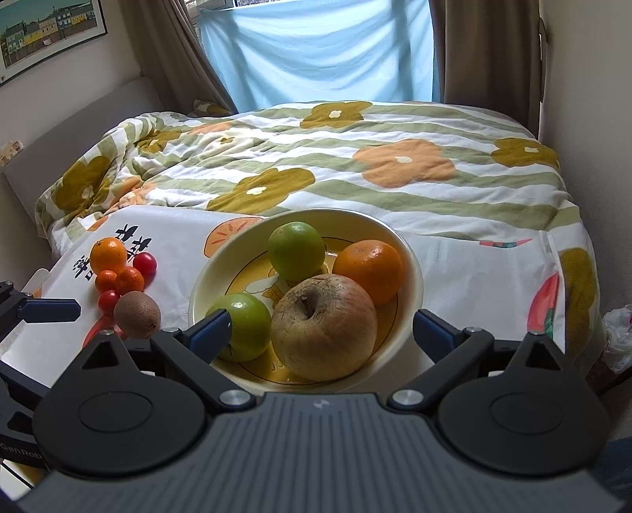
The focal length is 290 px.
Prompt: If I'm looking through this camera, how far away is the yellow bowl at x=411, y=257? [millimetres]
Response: 237mm

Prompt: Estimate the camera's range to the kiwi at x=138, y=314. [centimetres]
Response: 25cm

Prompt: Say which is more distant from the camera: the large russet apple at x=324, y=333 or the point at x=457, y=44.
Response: the point at x=457, y=44

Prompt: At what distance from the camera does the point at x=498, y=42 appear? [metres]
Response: 0.87m

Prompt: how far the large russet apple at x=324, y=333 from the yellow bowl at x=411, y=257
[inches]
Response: 4in

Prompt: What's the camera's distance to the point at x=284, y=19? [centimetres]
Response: 122cm

